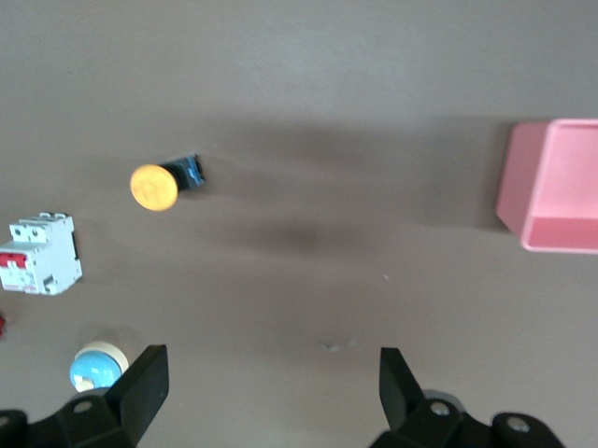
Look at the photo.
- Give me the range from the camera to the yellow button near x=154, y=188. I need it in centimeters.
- It's about 29.9 cm away.
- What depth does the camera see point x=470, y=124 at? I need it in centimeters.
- Around 34.6 cm.
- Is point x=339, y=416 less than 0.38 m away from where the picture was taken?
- no
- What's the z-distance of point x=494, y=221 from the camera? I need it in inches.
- 14.8 in or so.
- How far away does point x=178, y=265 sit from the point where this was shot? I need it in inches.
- About 16.1 in from the camera.
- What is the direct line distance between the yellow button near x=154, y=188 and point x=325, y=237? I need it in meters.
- It's about 0.179 m.
